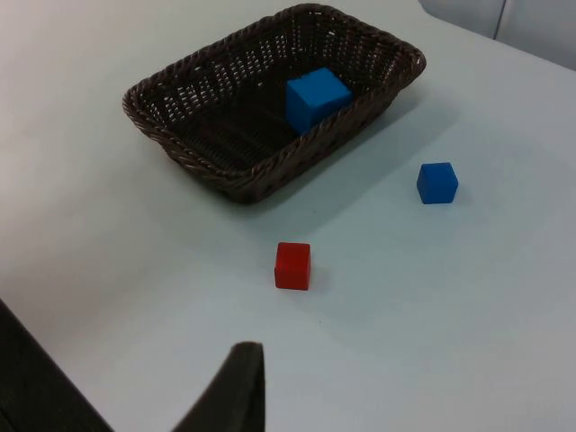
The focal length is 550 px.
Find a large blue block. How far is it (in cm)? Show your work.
Pixel: (317, 99)
Edge pixels: (285, 115), (338, 79)
Apparent size = sqrt((338 - 285)^2 + (115 - 79)^2) = 64 px
Physical size ≈ 6.9 cm
Depth = focal length * physical size / apparent size = 550 * 6.9 / 64 = 59.3 cm
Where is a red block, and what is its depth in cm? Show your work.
Pixel: (292, 265)
Edge pixels: (291, 289), (294, 243)
Apparent size = sqrt((294 - 291)^2 + (289 - 243)^2) = 46 px
Physical size ≈ 4.1 cm
Depth = focal length * physical size / apparent size = 550 * 4.1 / 46 = 49.0 cm
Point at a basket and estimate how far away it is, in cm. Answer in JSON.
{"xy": [181, 145], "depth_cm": 50.9}
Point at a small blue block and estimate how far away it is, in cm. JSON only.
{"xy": [438, 183], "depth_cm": 52.8}
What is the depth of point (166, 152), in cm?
60.3
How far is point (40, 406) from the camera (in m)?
0.409
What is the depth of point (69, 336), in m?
0.452
